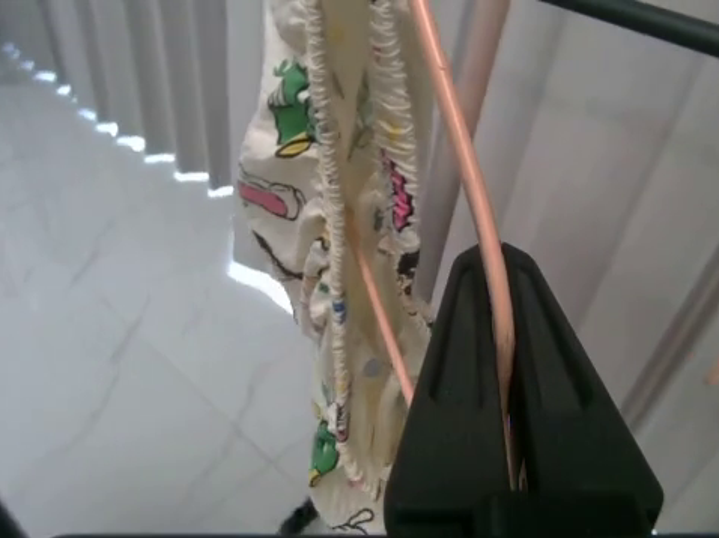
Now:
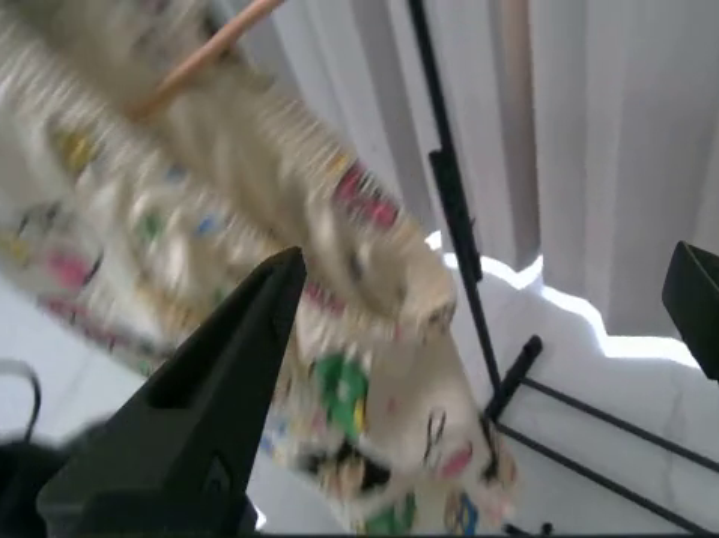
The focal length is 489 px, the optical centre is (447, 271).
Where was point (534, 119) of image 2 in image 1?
[454, 214]
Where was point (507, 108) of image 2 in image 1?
[433, 196]
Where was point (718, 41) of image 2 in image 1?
[620, 204]
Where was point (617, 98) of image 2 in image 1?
[530, 220]
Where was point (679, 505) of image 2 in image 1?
out of view
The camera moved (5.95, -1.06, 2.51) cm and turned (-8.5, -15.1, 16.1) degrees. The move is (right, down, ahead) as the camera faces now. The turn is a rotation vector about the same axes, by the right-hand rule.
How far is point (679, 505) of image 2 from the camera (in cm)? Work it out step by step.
In image 1: out of view, so can't triangulate
Estimated depth ≈ 100.0 cm
